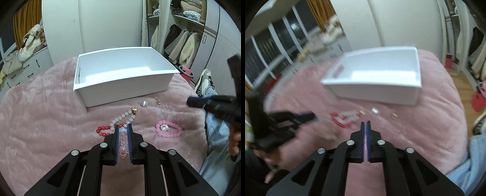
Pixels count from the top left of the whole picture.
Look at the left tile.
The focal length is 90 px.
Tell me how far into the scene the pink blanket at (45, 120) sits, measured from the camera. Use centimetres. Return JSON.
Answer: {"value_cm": 22.2}
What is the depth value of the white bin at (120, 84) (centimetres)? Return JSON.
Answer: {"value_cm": 21.7}
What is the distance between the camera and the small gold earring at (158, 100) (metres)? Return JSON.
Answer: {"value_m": 0.285}
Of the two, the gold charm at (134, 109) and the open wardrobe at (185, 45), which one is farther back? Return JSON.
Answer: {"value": "open wardrobe"}
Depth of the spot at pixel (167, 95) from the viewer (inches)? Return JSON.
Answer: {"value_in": 11.6}
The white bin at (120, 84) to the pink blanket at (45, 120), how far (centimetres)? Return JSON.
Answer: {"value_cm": 26.4}
